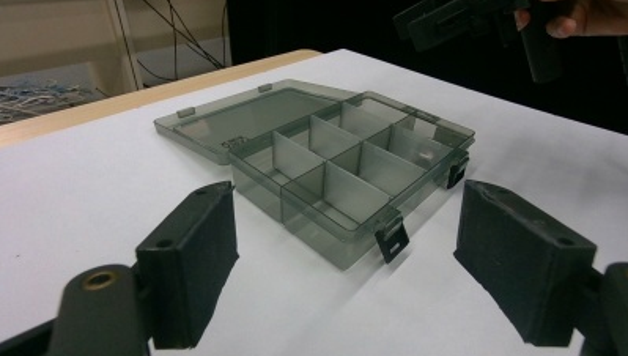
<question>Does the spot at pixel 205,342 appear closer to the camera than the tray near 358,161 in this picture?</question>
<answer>Yes</answer>
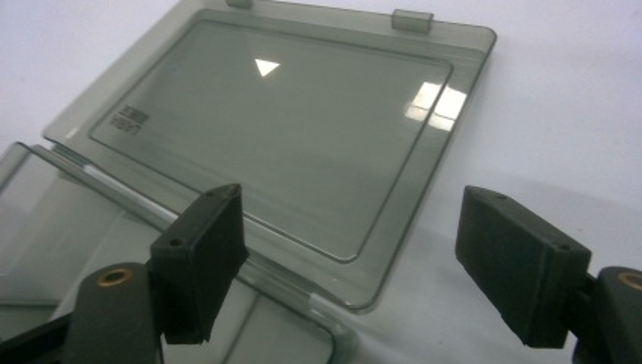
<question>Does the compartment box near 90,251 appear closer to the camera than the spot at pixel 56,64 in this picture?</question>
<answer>Yes</answer>
